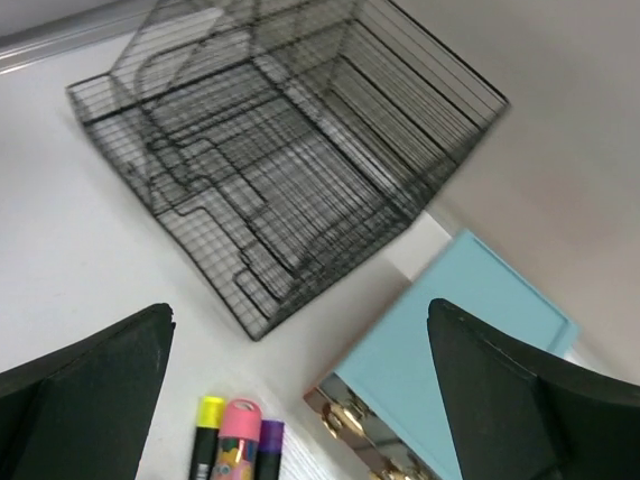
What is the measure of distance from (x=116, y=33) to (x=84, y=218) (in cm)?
35.9

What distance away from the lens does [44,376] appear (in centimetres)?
8.4

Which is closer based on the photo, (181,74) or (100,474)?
(100,474)

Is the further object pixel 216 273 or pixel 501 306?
pixel 216 273

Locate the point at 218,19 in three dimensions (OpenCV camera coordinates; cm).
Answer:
(-18.1, -39.0, 79.0)

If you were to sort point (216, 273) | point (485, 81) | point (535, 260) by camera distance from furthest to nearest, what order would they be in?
point (535, 260) → point (216, 273) → point (485, 81)

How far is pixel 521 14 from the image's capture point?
18.11 inches

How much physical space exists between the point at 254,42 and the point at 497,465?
0.790m

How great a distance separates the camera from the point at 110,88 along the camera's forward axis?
2.179 ft

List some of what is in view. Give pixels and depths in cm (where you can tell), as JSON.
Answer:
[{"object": "rack", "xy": [291, 149], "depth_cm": 68.7}, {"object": "box", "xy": [483, 314]}]

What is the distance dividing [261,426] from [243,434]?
3.4cm

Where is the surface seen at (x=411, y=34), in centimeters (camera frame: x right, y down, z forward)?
(11.5, -25.7, 56.1)

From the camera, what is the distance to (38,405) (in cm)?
7.6

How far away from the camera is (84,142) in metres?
0.607

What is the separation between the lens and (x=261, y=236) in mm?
600

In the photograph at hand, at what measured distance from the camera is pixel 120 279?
527 millimetres

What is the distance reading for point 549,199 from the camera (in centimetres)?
54.8

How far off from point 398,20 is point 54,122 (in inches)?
19.10
